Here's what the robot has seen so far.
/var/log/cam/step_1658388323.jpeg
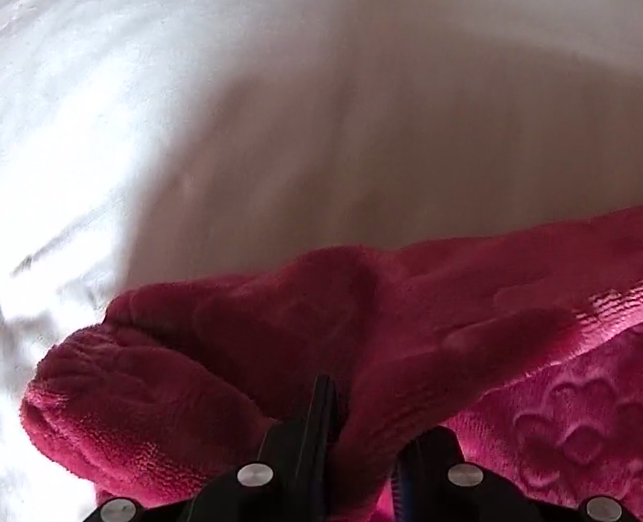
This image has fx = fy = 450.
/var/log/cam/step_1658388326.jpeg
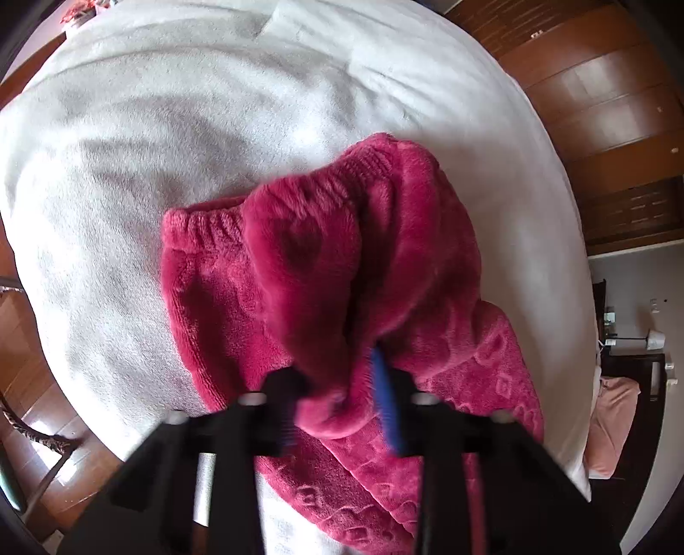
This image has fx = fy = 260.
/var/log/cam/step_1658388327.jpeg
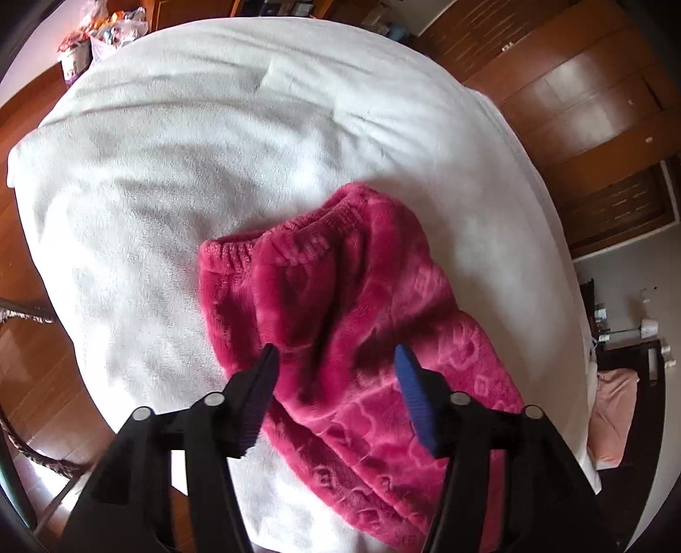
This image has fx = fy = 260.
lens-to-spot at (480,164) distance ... 376 millimetres
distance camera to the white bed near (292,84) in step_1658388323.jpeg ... 252 millimetres
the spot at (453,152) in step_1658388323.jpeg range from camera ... 243 millimetres
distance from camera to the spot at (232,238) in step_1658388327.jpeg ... 207 millimetres
